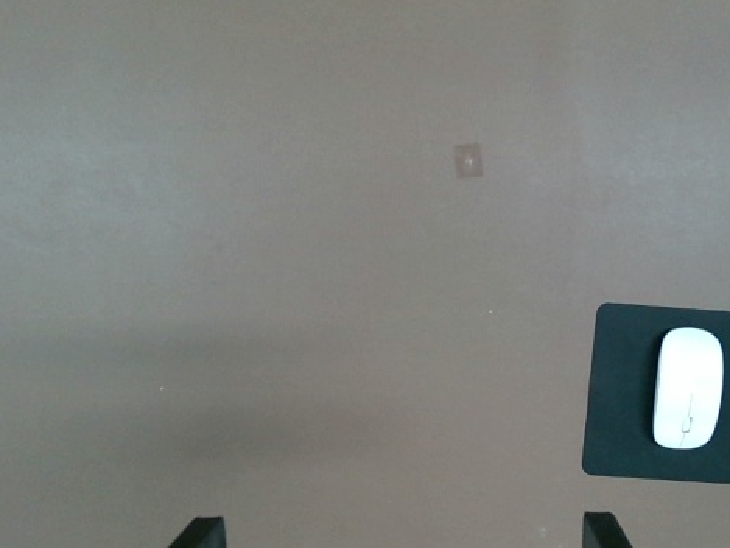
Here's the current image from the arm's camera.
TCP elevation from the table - 389 mm
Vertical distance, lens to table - 546 mm
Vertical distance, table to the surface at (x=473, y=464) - 0 mm
